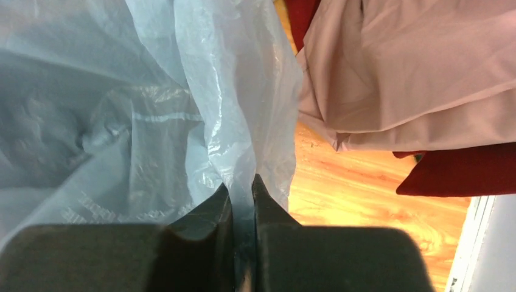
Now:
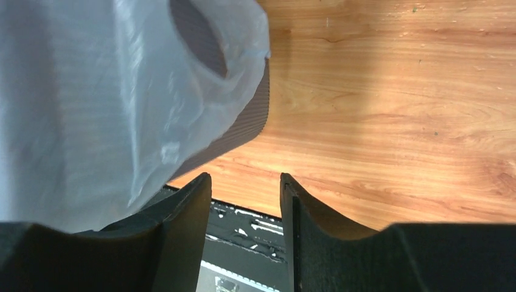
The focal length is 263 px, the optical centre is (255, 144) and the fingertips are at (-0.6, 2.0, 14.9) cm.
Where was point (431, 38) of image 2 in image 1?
[320, 166]
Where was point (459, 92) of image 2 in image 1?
[333, 203]
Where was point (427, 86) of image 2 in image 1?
[315, 196]
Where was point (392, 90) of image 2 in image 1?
[295, 196]
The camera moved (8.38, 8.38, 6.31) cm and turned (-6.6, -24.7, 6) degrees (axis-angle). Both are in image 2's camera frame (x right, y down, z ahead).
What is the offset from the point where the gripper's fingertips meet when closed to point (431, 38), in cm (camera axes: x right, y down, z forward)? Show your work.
Match in image 1: (320, 166)
Lens distortion: small
Corrected for the turn = (320, 166) rotated by (6.6, 24.7, -6) degrees = (465, 121)
Disparity in y = 121 - 38 = 83 px
Pixels from centre = 121 - 144 = -23 px
Depth = (focal length * move down - pixels from centre * move ahead) / disparity = (263 * 8.38 - (-23) * 6.31) / 83 = (2203.94 - (-145.13)) / 83 = 2349.07 / 83 = 28.3 cm
Right of the camera ≈ 19.3 cm
Down from the camera ≈ -11.5 cm
Offset = (right, down, depth) - fingertips = (19.3, -11.5, 28.3) - (-0.6, 2.0, 14.9) = (19.9, -13.5, 13.4) cm
Between the fingers? no
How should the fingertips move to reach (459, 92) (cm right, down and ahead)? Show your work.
Match in image 1: (333, 203)
Lens distortion: small
Corrected for the turn = (333, 203) rotated by (6.6, 24.7, -6) degrees = (488, 166)
Disparity in y = 166 - 92 = 74 px
Pixels from centre = 166 - 144 = 22 px
Depth = (focal length * move down - pixels from centre * move ahead) / disparity = (263 * 8.38 - 22 * 6.31) / 74 = (2203.94 - 138.82) / 74 = 2065.12 / 74 = 27.9 cm
Right of the camera ≈ 21.9 cm
Down from the camera ≈ -5.6 cm
Offset = (right, down, depth) - fingertips = (21.9, -5.6, 27.9) - (-0.6, 2.0, 14.9) = (22.5, -7.6, 13.0) cm
Between the fingers? no
